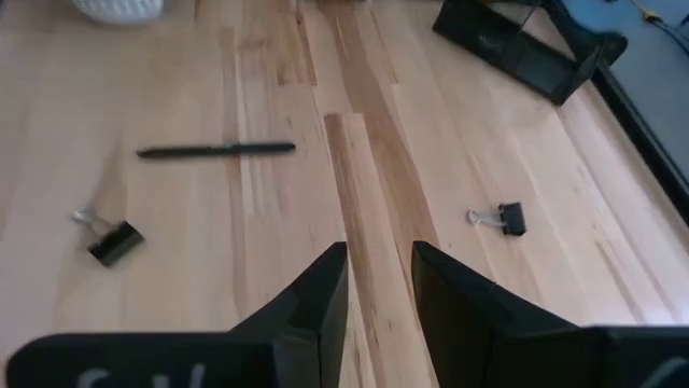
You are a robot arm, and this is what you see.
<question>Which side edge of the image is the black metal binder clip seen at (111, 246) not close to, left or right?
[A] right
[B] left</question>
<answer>[A]</answer>
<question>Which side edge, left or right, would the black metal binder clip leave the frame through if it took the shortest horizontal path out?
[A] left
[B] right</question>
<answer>[A]</answer>
